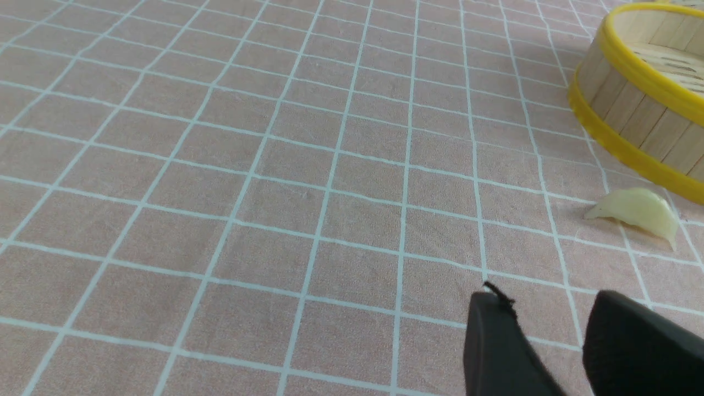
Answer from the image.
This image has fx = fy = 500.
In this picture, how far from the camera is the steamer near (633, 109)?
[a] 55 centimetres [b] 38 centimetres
b
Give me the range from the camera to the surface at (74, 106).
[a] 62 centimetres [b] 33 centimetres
b
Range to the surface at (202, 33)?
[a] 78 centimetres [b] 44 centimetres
b
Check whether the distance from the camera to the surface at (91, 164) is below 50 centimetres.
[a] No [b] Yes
b
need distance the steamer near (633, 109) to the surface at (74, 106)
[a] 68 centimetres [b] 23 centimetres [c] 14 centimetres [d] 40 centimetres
d
